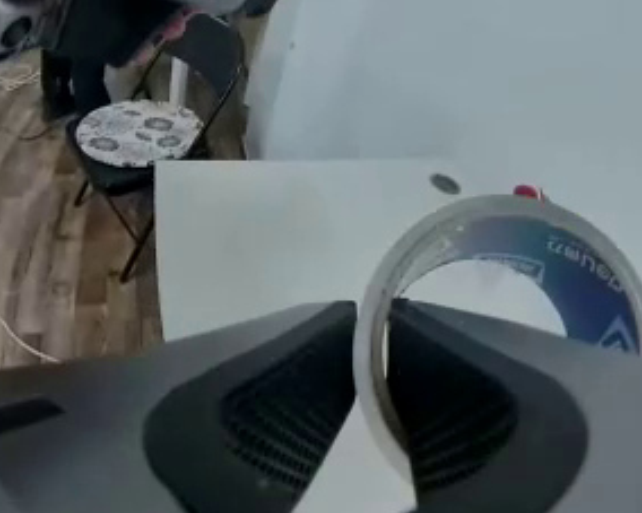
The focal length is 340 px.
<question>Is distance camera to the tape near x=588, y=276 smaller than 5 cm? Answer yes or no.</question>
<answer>No</answer>
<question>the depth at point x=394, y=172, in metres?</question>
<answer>0.622 m</answer>
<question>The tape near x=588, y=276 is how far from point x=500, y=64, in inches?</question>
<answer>24.2 in</answer>
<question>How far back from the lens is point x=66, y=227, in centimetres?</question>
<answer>125.4 cm</answer>
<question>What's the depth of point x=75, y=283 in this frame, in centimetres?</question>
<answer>113.5 cm</answer>
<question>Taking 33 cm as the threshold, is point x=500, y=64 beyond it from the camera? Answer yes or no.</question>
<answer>Yes</answer>
